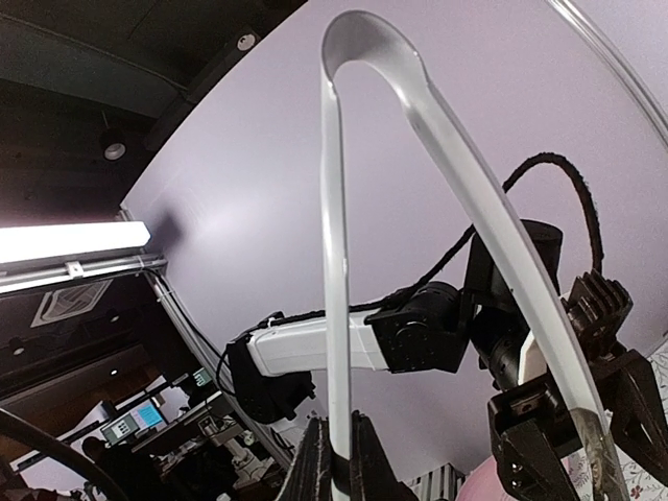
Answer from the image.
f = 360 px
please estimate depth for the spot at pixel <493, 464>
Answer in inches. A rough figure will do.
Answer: 19in
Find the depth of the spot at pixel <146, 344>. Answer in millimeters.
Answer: 838mm
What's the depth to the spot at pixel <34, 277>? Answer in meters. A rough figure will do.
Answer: 0.43m
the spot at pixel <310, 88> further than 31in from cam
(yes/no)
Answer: no
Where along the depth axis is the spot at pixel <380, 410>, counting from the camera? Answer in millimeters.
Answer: 654mm
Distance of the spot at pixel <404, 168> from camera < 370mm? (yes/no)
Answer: no
